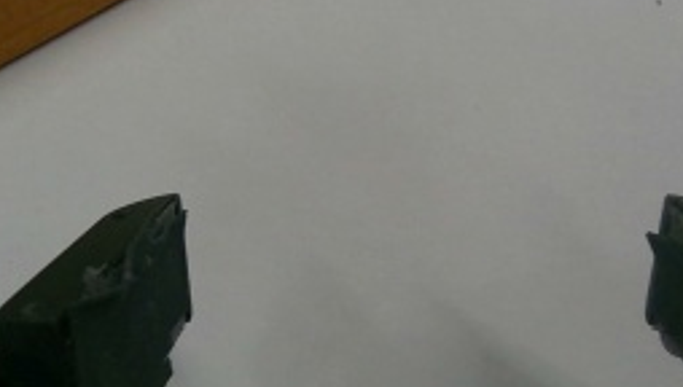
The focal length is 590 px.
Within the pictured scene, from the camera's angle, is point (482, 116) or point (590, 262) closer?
point (590, 262)

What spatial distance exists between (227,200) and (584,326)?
0.090 metres

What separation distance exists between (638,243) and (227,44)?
0.126 metres

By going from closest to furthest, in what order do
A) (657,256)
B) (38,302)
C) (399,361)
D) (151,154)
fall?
(38,302)
(657,256)
(399,361)
(151,154)

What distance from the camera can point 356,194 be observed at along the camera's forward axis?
0.148m

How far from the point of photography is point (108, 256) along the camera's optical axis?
0.074 m

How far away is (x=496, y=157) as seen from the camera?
158 millimetres

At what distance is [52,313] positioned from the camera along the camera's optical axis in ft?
0.207

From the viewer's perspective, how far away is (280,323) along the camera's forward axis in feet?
0.422

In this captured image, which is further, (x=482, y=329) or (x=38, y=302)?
(x=482, y=329)

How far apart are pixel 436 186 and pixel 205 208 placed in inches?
2.29

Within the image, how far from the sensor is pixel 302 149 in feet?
0.506

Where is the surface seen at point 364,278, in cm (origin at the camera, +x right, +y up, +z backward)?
(0.5, -2.0, -13.6)

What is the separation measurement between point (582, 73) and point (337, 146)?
83mm

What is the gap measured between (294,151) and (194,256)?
38 mm

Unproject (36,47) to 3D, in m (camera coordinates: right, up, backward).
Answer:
(-0.085, 0.041, -0.166)

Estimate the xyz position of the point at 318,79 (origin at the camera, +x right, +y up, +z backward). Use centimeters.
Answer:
(-0.6, 3.3, -16.8)

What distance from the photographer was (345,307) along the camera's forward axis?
0.432 feet

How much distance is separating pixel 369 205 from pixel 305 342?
38 millimetres

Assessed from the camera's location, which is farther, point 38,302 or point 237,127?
point 237,127

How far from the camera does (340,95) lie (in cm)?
16.5

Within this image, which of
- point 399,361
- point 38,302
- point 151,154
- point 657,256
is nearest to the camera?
point 38,302

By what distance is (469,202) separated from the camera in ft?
0.490
